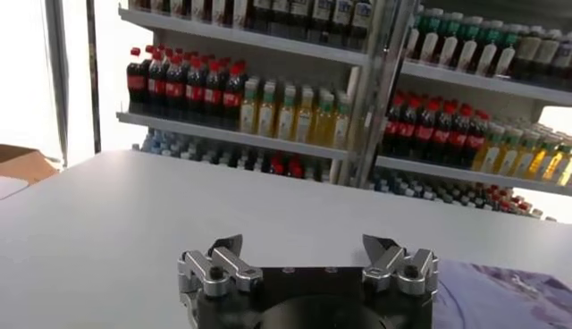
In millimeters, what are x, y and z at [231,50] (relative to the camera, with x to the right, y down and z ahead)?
(-250, -549, 1362)

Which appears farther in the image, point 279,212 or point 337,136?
point 337,136

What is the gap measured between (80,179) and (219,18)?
2.628 feet

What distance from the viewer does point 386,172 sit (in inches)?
55.78

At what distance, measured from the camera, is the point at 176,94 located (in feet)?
3.60

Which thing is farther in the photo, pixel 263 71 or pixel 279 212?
pixel 263 71

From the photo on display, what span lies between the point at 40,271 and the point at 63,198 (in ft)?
0.50

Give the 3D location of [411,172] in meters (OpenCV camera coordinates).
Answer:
(0.611, 0.018, 1.431)

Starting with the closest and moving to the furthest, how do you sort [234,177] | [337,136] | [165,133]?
[234,177] → [337,136] → [165,133]

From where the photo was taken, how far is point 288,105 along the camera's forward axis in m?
1.12

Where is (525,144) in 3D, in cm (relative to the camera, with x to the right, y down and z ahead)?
(95.8, -9.9, 116.6)

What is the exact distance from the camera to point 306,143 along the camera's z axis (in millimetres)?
1155

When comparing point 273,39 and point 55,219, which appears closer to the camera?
point 55,219

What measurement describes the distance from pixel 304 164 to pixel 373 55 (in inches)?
21.47

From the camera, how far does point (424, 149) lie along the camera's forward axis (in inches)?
46.72

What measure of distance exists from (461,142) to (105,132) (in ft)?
6.06

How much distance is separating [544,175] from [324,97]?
3.194ft

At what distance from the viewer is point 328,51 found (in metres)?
1.05

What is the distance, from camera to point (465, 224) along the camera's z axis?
0.57 meters

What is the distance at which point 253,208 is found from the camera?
0.49m

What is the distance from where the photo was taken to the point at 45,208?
0.39 m

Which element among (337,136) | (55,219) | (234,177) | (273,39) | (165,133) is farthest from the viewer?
(165,133)

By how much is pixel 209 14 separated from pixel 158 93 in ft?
1.12
